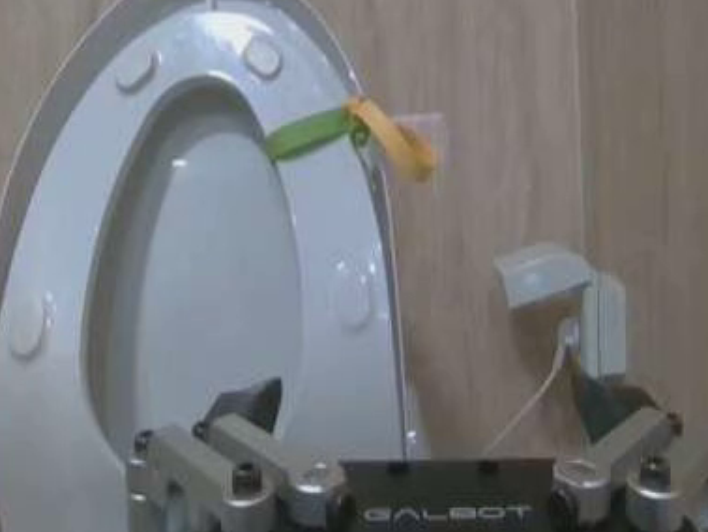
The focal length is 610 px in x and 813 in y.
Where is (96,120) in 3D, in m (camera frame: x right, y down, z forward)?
(-0.257, -0.110, 0.623)

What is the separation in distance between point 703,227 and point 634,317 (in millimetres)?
201

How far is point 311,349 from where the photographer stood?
557 millimetres

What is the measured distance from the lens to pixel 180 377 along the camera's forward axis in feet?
2.10

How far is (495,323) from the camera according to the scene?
92.2 cm

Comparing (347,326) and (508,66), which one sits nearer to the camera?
(347,326)

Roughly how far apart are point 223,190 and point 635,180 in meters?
0.49

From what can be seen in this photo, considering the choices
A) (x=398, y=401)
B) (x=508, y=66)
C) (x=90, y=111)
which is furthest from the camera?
(x=508, y=66)

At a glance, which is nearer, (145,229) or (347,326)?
(347,326)

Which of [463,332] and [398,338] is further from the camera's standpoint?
[463,332]

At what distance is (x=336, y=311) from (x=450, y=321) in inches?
15.88

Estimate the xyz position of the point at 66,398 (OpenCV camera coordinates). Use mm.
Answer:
(-257, 88, 573)

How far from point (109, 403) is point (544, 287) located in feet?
1.73

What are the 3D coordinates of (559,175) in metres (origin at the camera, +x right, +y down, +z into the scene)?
(0.318, -0.105, 0.903)

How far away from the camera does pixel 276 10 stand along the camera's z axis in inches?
25.24

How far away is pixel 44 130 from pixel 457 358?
597mm

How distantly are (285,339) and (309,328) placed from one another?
0.260 ft

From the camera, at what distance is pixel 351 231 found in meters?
0.57

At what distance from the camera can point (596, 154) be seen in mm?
836

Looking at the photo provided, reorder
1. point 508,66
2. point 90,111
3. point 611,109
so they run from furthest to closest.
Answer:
1. point 508,66
2. point 611,109
3. point 90,111

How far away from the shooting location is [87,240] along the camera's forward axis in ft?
1.96

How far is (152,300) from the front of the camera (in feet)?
2.11

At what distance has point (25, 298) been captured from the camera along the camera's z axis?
58.8 cm
